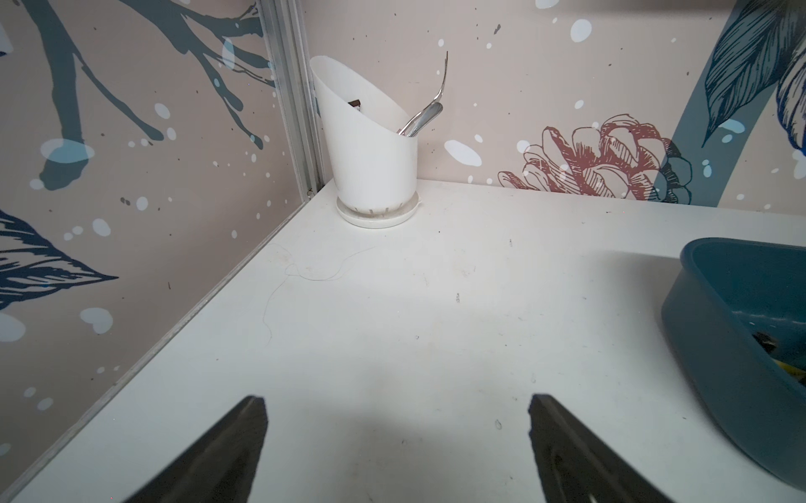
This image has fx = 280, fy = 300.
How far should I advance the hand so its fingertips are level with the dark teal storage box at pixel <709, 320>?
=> 0.088 m.
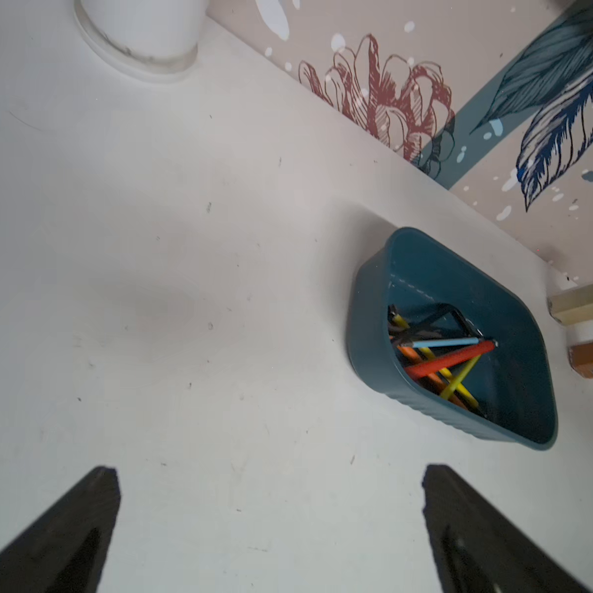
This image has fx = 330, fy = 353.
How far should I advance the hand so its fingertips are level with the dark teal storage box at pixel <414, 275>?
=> 0.289 m.
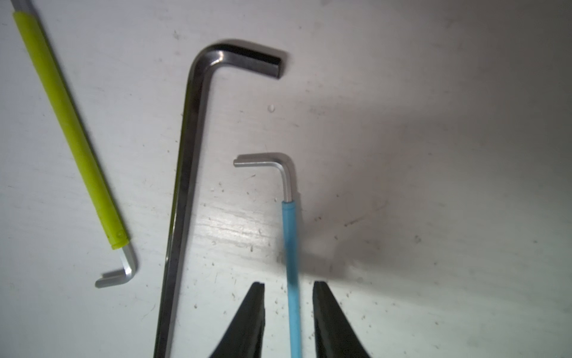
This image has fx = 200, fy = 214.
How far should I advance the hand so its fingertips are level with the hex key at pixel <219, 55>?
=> 0.041 m.
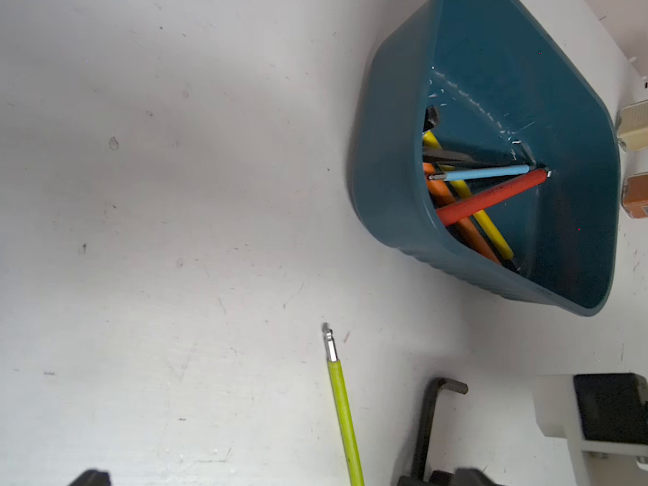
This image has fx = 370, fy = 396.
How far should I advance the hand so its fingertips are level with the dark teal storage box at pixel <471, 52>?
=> 0.233 m.
